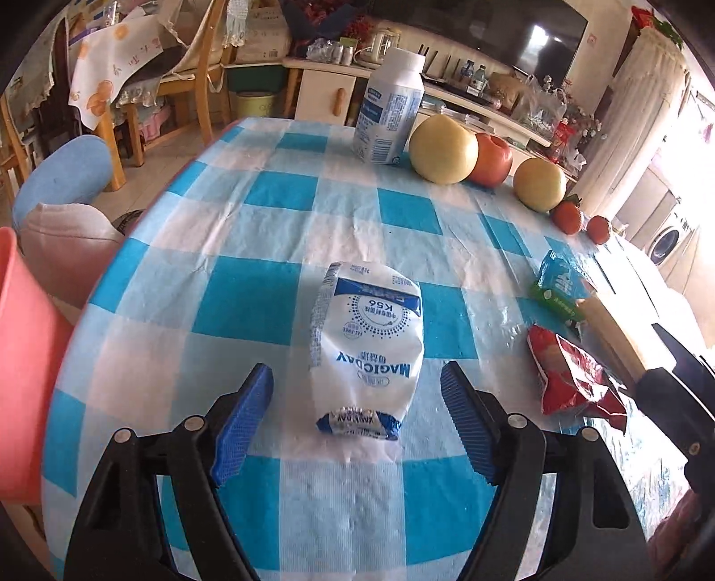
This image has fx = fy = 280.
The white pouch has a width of 2.0 in.
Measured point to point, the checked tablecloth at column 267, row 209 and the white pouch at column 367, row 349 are 5.5 in apart.
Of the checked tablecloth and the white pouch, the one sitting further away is the checked tablecloth.
